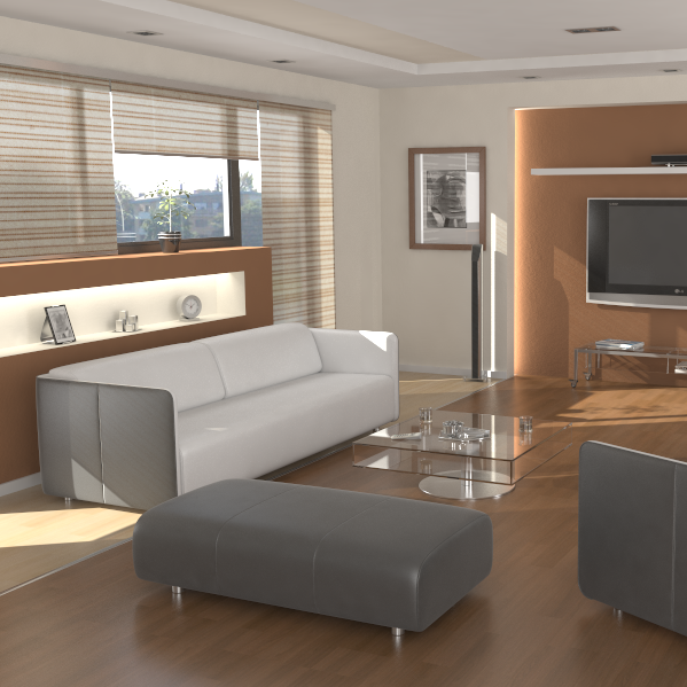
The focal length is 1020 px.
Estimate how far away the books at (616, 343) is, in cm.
839.1
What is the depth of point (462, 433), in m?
5.439
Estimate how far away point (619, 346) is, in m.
8.386
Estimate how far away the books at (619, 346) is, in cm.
839.2
